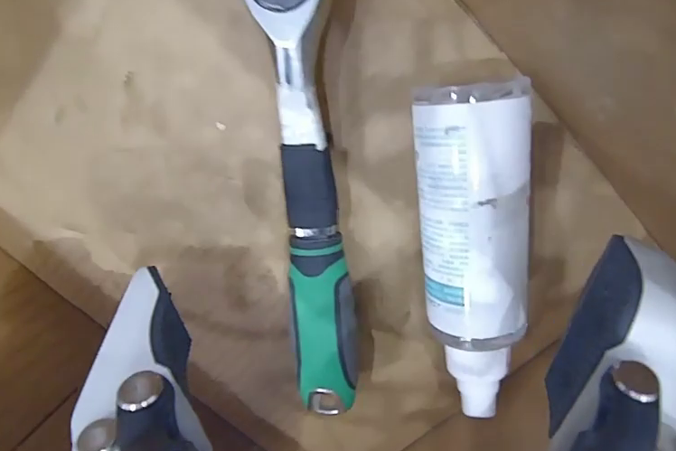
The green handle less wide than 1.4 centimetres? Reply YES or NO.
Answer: NO
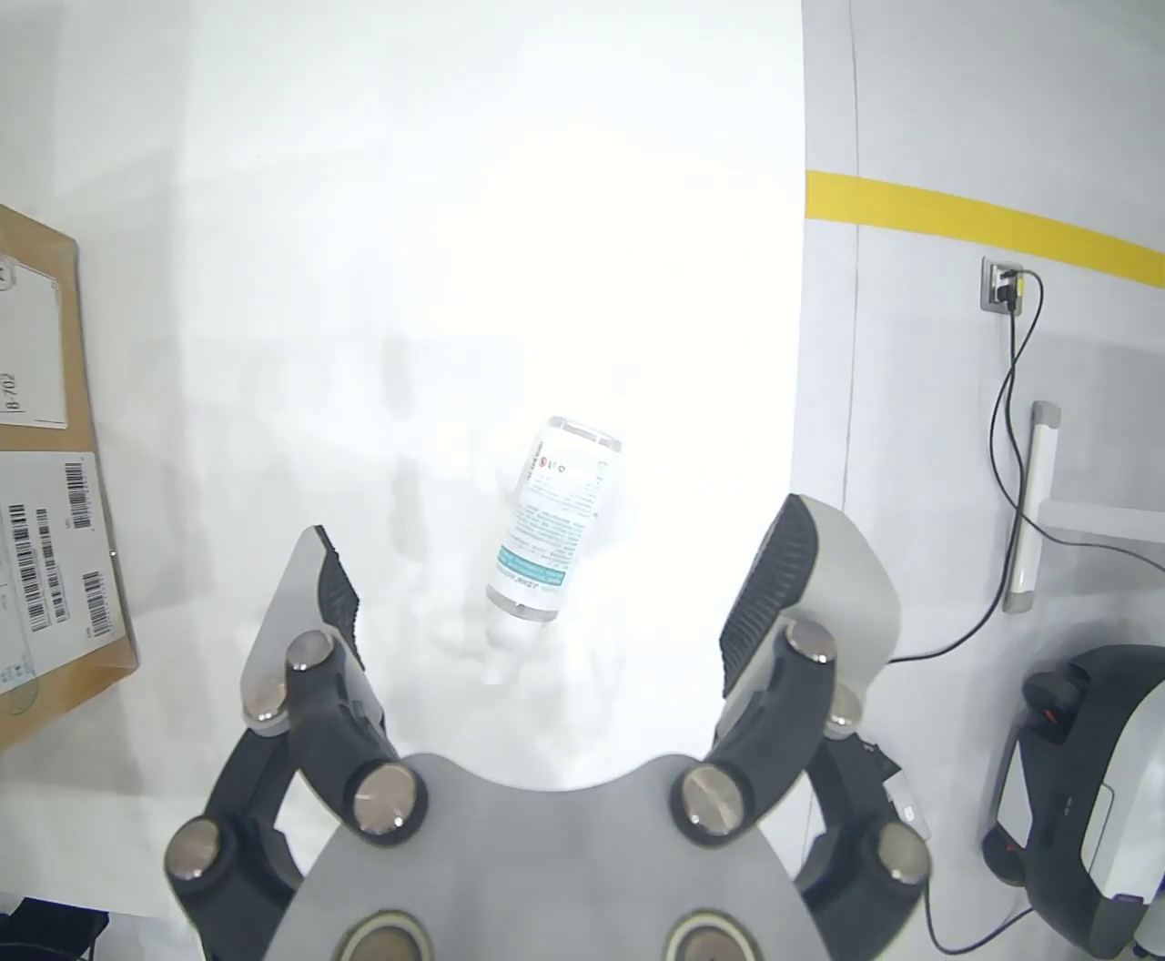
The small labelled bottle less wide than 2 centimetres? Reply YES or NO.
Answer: NO
